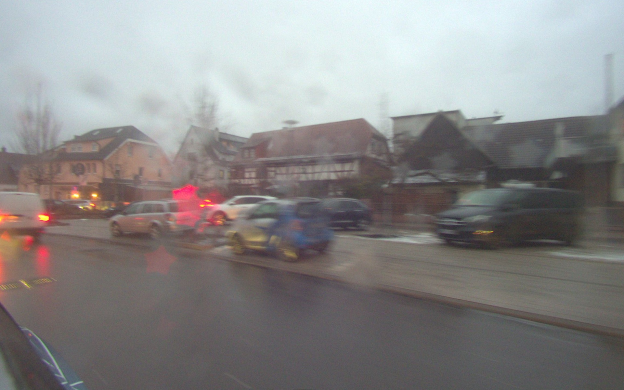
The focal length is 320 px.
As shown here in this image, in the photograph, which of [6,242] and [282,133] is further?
[282,133]

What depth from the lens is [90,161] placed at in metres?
41.7

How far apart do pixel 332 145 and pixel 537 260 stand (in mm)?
29115

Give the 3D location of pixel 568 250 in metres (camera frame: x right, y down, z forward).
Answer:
(7.12, 1.48, 8.83)

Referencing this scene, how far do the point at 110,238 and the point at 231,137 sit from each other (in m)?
6.27

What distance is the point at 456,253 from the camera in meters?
9.50

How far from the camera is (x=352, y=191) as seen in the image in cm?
2625

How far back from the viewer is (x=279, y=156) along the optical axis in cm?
3835

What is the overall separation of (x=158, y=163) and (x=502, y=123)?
45960mm

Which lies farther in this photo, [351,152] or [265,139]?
[265,139]

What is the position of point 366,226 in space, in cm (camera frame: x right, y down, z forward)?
(281, 149, 1548)

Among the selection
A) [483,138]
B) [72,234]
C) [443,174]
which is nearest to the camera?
[72,234]

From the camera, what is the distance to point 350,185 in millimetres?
26521

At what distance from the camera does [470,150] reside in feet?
88.6

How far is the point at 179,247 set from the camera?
10.5 m

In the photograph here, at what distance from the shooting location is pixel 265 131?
44866 mm

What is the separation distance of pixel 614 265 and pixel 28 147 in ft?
84.2

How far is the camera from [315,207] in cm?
862

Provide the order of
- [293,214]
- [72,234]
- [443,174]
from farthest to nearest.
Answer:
[443,174] > [72,234] > [293,214]

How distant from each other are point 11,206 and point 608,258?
17539 millimetres

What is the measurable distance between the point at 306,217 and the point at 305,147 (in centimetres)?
3001

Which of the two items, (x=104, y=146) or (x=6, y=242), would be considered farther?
(x=104, y=146)

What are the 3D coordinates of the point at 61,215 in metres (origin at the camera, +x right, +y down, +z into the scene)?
(-18.17, 1.59, 23.99)
